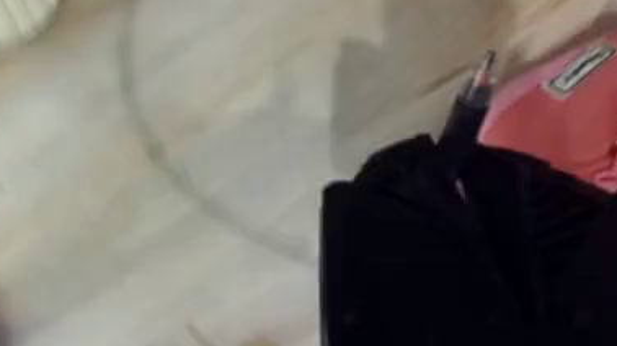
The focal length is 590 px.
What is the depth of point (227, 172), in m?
0.36
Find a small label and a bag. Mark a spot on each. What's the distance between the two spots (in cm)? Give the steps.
Small label: at (599, 54), depth ≈ 29.2 cm
Bag: at (596, 111), depth ≈ 26.2 cm
Gap in the image plane ≈ 3.2 cm
Depth gap = 29.2 − 26.2 = 3.0 cm
Distance = √(gap in the image plane² + depth gap²) = √(3.2² + 3.0²) = 4.4 cm
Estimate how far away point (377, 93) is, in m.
0.34
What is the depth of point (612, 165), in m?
0.25
